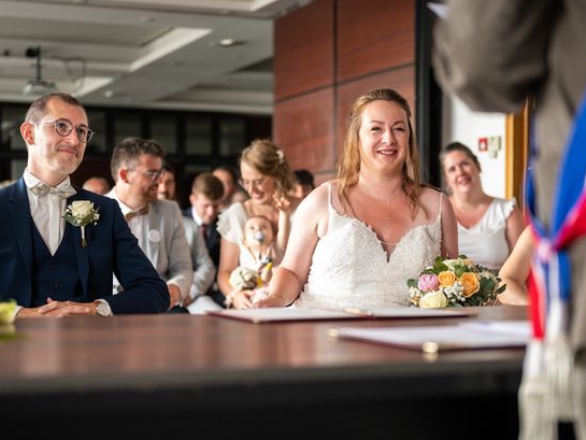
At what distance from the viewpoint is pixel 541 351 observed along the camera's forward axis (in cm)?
145

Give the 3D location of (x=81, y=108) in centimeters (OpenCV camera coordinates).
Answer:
(-81, -43, 409)

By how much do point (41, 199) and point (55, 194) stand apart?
54mm

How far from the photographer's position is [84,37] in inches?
571

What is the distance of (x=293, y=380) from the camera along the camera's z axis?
1.44 meters

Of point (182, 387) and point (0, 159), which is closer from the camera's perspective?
point (182, 387)

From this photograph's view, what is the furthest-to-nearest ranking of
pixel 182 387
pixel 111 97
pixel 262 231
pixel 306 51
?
1. pixel 111 97
2. pixel 306 51
3. pixel 262 231
4. pixel 182 387

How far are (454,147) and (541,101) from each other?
5082 millimetres

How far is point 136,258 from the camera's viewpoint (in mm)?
3957

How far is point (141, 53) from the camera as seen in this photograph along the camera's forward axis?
50.1ft

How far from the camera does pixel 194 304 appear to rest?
717cm

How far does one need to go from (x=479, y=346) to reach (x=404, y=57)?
7855mm

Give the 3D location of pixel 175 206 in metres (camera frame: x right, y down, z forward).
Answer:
(-0.69, -0.08, 6.26)

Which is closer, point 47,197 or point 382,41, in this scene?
point 47,197

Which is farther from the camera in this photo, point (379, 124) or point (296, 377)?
point (379, 124)

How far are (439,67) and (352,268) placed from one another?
8.56 ft

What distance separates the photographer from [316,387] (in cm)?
145

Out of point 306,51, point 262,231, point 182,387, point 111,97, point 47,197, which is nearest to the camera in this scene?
point 182,387

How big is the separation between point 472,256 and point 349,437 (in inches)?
180

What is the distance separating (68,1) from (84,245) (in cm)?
733

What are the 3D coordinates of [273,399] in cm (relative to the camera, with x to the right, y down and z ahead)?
(-3, 24, 143)

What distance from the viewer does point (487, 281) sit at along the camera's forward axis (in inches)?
160

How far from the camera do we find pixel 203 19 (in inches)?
459
